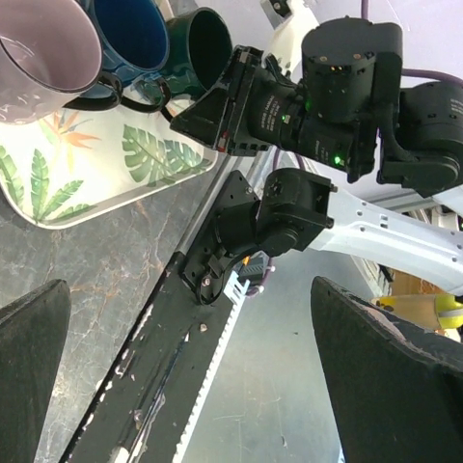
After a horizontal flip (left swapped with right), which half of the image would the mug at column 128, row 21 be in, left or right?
Right.

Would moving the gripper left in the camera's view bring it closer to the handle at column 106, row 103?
Yes.

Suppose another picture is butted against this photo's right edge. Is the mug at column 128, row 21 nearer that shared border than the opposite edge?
No.

